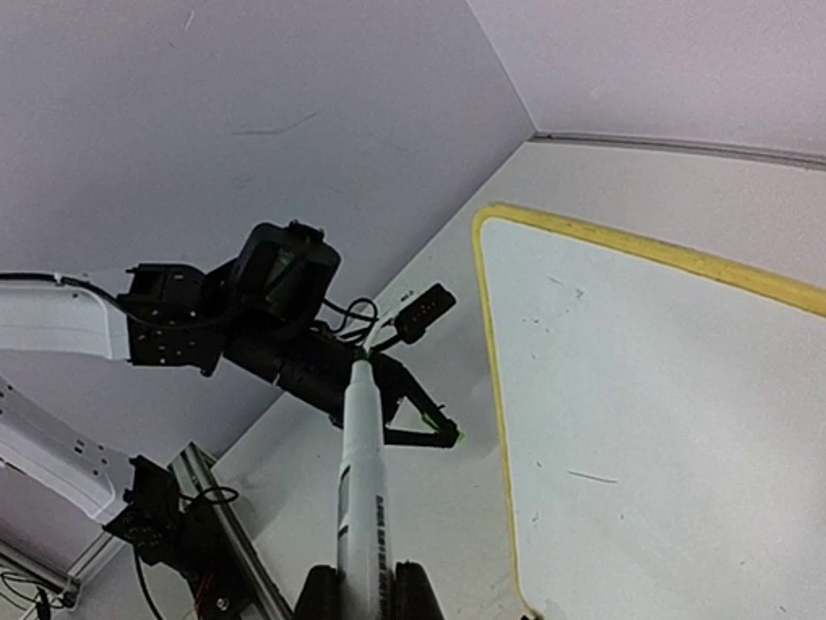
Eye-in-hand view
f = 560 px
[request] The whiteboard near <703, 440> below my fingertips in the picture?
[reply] No.
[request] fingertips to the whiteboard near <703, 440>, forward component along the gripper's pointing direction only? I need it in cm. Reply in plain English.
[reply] To be level with the whiteboard near <703, 440>, the gripper must still advance 6.4 cm.
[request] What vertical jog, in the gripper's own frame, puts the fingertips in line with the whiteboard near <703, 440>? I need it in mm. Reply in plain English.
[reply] The up/down offset of the whiteboard near <703, 440> from the tool axis, in the gripper's own frame, is 27 mm down.
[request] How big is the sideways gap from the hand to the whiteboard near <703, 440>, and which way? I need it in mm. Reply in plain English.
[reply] The off-center distance of the whiteboard near <703, 440> from the gripper centerline is 112 mm to the right.
